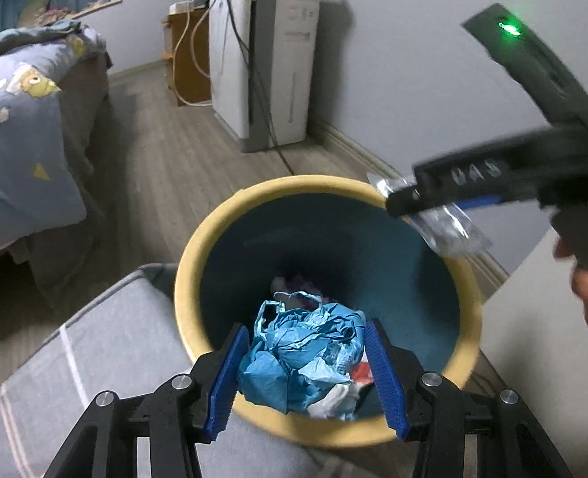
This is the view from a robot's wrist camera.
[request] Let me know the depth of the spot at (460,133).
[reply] Its depth is about 476 mm.
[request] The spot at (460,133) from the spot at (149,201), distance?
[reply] Roughly 771 mm in a straight line.
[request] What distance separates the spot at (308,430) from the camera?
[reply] About 129 mm from the camera.
